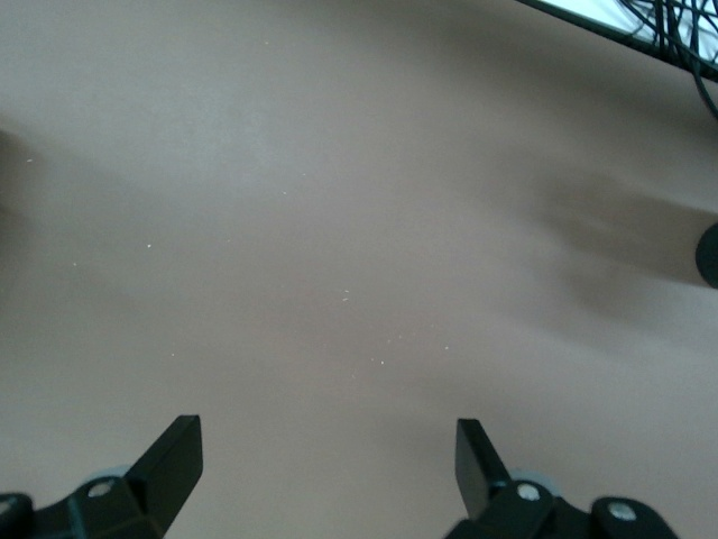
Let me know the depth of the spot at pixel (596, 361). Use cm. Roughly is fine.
58
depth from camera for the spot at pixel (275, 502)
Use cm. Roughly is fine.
60
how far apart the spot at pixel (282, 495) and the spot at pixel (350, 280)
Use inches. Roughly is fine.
12
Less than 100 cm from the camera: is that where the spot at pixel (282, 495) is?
yes
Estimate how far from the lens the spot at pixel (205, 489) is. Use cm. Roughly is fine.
59
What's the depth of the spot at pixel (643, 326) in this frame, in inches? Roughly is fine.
22
